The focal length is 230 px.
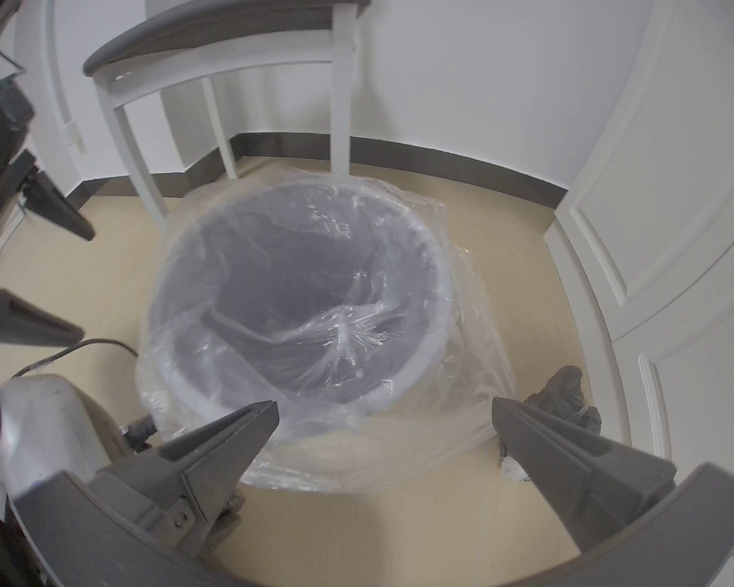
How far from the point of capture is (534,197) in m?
0.689

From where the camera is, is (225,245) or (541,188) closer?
(225,245)

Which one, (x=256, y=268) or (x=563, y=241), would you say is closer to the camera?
(x=256, y=268)

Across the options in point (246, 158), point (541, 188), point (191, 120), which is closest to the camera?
point (191, 120)

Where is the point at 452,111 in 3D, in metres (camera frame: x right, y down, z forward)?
(0.243, -0.530, 0.543)

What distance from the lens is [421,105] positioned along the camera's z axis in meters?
0.549

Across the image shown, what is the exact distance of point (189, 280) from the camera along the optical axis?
0.161 m

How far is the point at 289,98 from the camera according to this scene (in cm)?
57.7

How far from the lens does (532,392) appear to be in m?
0.343

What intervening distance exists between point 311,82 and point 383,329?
0.745 m

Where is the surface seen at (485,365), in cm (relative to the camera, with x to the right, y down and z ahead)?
(20.6, 12.7, 37.3)

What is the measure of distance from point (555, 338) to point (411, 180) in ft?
1.975

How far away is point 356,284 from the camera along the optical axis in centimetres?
26.0

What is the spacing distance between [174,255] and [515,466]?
458 mm

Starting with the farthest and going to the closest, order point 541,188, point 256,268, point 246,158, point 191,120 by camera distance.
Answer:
1. point 246,158
2. point 541,188
3. point 191,120
4. point 256,268

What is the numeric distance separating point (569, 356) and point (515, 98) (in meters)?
0.691

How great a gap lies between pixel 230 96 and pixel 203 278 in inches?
31.94

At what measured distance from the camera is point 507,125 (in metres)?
0.532

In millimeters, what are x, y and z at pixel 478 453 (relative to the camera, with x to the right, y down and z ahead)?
(165, 244, 291)

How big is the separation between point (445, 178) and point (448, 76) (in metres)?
0.325

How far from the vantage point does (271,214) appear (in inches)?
8.71

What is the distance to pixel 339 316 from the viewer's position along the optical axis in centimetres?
23.3

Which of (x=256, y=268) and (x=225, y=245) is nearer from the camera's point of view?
(x=225, y=245)
